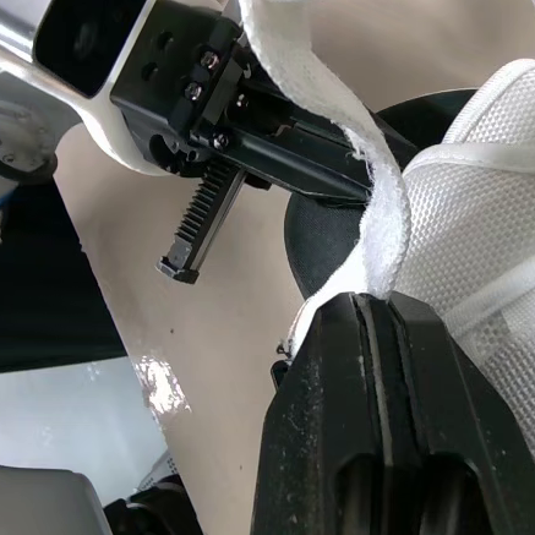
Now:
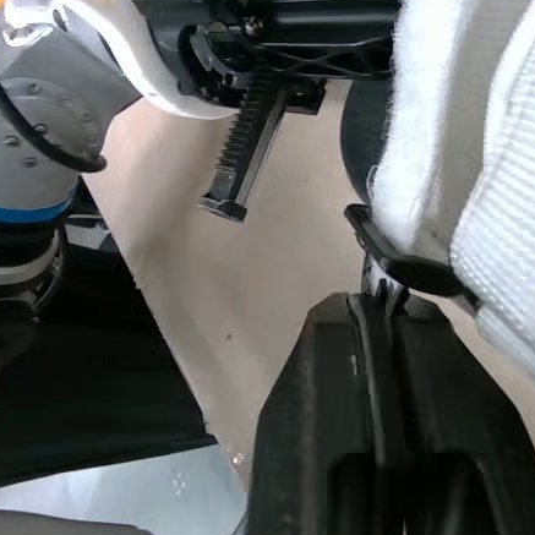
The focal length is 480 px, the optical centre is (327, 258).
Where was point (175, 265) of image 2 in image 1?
[124, 245]
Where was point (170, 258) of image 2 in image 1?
[119, 237]
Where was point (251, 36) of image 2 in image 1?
[218, 148]
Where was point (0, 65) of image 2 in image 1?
out of view
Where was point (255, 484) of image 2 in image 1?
on the gripper
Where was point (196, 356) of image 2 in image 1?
[139, 336]
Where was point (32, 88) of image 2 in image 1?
out of view
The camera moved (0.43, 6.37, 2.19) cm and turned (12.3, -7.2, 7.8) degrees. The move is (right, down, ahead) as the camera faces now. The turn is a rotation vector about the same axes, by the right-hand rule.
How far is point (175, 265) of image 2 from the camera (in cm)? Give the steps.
Match in image 1: (124, 245)
Lens distortion: small
Without the rotation = (124, 245) rotated by (-12.3, 7.2, -7.8) degrees = (195, 371)
Shift in y = 371 - 265 = 106 px
Pixels from centre = 371 - 258 = 113 px
Depth = (focal length · move down - pixels from centre · move ahead) / shift = (480 · 6.37 - 113 · 2.19) / 106 = (3057.6 - 247.47) / 106 = 2810.13 / 106 = 26.5 cm
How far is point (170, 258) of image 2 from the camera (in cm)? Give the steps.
Match in image 1: (119, 237)
Lens distortion: small
Without the rotation = (119, 237) rotated by (-12.3, 7.2, -7.8) degrees = (190, 363)
Shift in y = 363 - 258 = 105 px
Pixels from centre = 363 - 258 = 105 px
Depth = (focal length · move down - pixels from centre · move ahead) / shift = (480 · 6.37 - 105 · 2.19) / 105 = (3057.6 - 229.95) / 105 = 2827.65 / 105 = 26.9 cm
